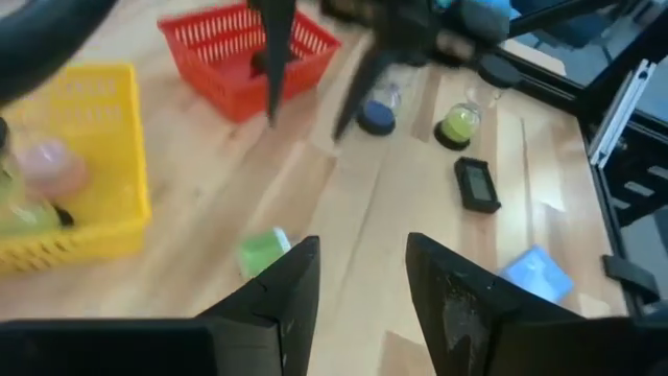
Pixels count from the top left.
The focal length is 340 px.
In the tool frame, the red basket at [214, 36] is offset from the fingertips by 141 mm left, 89 mm up and 296 mm forward.
